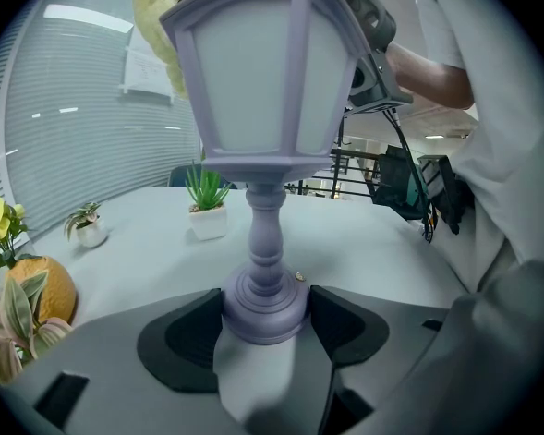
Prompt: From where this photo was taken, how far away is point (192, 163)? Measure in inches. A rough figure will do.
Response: Approximately 35 inches.

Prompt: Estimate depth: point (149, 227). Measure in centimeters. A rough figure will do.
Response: Approximately 21 centimeters.

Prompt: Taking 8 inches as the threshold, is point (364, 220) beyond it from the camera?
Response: Yep.

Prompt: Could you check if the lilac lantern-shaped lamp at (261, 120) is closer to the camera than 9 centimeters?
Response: Yep.

